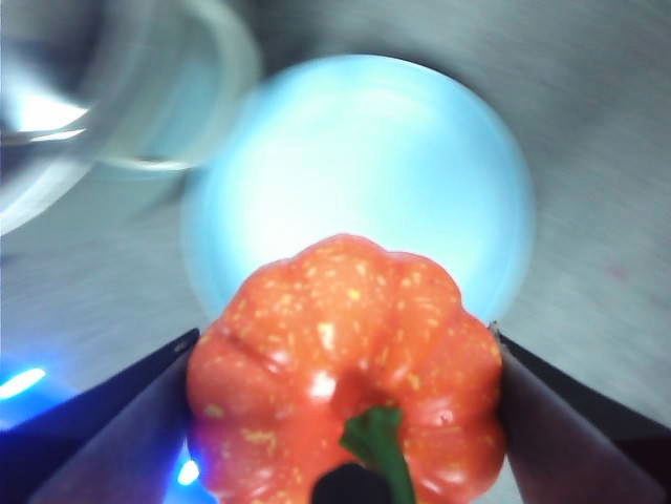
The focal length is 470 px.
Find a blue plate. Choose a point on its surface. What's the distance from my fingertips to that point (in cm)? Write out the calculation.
Where the fingertips would meet: at (343, 342), depth ~ 13.4 cm
Blue plate: at (375, 147), depth ~ 30.2 cm
Ahead = object depth - fingertip depth = 30.2 - 13.4 = 16.8 cm
Right of the fingertips ~ 2.1 cm
Down from the fingertips ~ -9.2 cm
Total distance = sqrt(ahead**2 + right**2 + down**2) = sqrt(16.8**2 + 2.1**2 + (-9.2)**2) = 19.3 cm
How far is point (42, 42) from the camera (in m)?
0.288
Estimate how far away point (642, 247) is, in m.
0.315
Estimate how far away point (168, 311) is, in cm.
32.2
